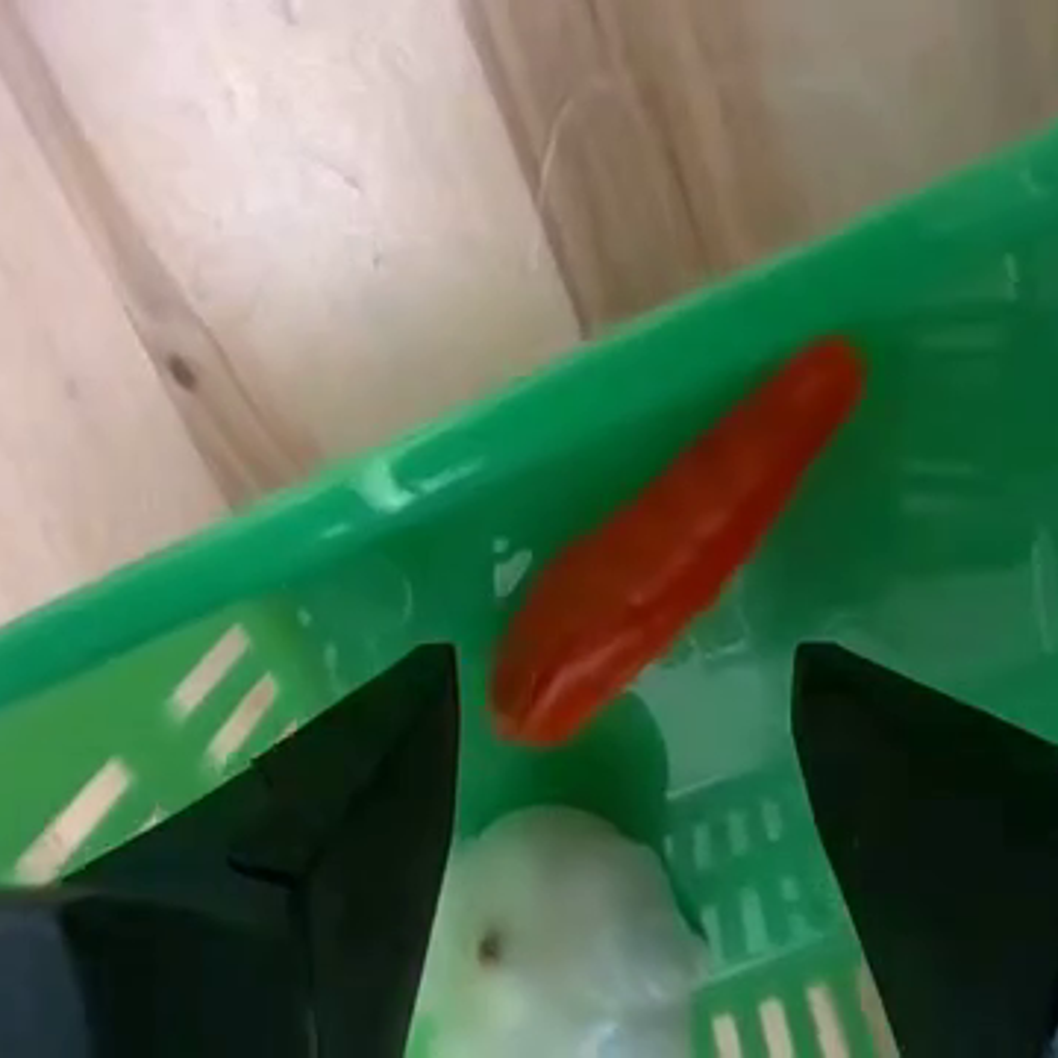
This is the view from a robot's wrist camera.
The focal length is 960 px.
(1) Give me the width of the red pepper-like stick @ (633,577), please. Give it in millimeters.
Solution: 14 millimeters
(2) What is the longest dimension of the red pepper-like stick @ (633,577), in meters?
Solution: 0.057 meters
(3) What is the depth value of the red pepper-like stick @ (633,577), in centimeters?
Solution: 10.4 centimeters
